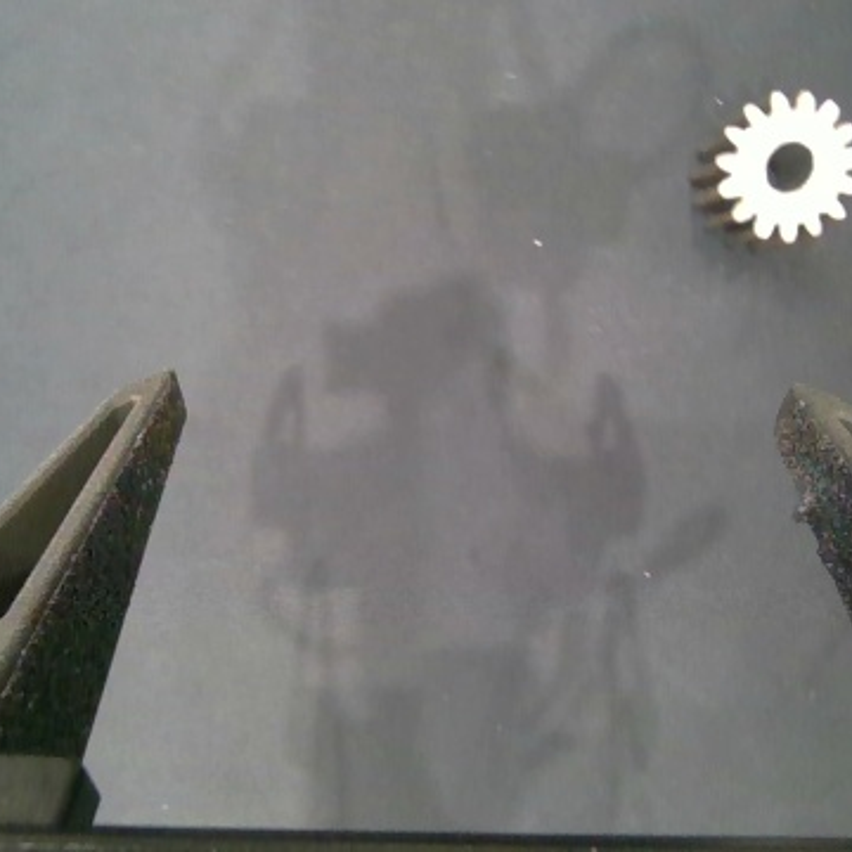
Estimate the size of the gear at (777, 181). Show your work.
Physical span ≈ 4.3 cm
Edge pixels: (752, 237), (816, 97)
Apparent span = sqrt((816 - 752)^2 + (237 - 97)^2) = 154 px
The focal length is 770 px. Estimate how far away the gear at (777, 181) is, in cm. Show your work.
Distance from the camera = focal length * physical span / apparent span = 770 * 4.3 / 154 = 21.5 cm
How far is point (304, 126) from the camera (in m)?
0.248
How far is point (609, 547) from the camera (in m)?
0.270
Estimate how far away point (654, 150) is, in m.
0.247
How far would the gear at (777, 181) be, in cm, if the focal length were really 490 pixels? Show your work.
Distance from the camera = focal length * physical span / apparent span = 490 * 4.3 / 154 = 13.7 cm
